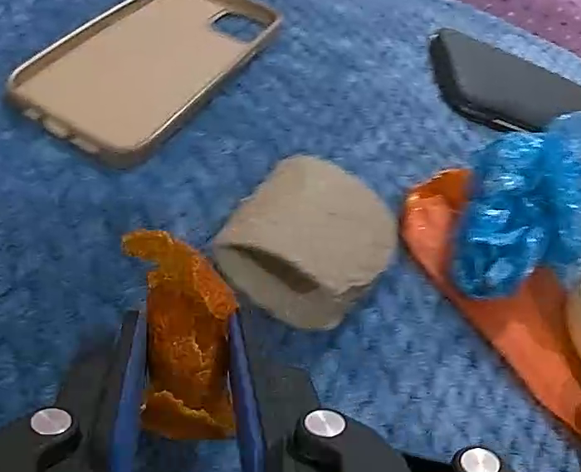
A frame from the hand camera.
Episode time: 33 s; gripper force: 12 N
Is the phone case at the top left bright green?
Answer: No, the phone case at the top left is tan or beige.
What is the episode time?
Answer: 33 seconds
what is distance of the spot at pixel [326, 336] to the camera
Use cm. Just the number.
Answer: 16.8
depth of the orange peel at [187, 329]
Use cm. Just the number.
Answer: 11.5
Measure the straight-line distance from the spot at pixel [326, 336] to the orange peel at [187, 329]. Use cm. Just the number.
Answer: 6.5
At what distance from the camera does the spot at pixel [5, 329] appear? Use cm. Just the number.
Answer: 13.1
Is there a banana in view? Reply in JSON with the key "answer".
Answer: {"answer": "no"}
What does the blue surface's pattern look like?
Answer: It has a mottled pattern of lighter and darker blue.
